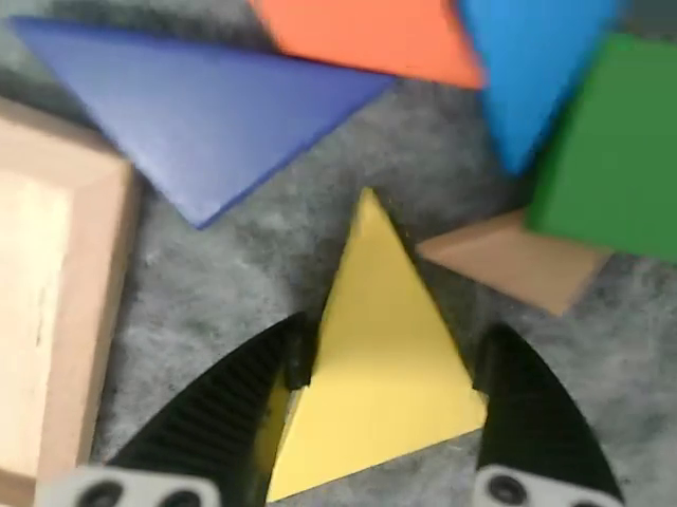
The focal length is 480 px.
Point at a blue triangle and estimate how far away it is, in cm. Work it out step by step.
Position in the image: (207, 118)
Edge pixels: (174, 204), (203, 44)
Size in pixels = √((203 − 174)² + (204 − 44)²) = 163 px
Actual size ≈ 3.0 cm
Depth = focal length × actual size ÷ size in pixels = 480 × 3.0 ÷ 163 = 8.8 cm
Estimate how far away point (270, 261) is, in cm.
11.1
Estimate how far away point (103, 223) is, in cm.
9.6
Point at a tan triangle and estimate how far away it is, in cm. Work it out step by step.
Position in the image: (544, 271)
Edge pixels: (496, 289), (523, 229)
Size in pixels = √((523 − 496)² + (289 − 229)²) = 66 px
Actual size ≈ 1.4 cm
Depth = focal length × actual size ÷ size in pixels = 480 × 1.4 ÷ 66 = 10.2 cm
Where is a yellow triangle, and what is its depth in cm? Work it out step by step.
Position in the image: (388, 393)
Edge pixels: (319, 345), (479, 397)
Size in pixels = √((479 − 319)² + (397 − 345)²) = 168 px
Actual size ≈ 4.2 cm
Depth = focal length × actual size ÷ size in pixels = 480 × 4.2 ÷ 168 = 12.0 cm
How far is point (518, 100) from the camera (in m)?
0.084
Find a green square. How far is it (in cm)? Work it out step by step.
Position in the image: (607, 182)
Edge pixels: (600, 244), (642, 40)
Size in pixels = √((642 − 600)² + (244 − 40)²) = 208 px
Actual size ≈ 3.4 cm
Depth = focal length × actual size ÷ size in pixels = 480 × 3.4 ÷ 208 = 7.8 cm
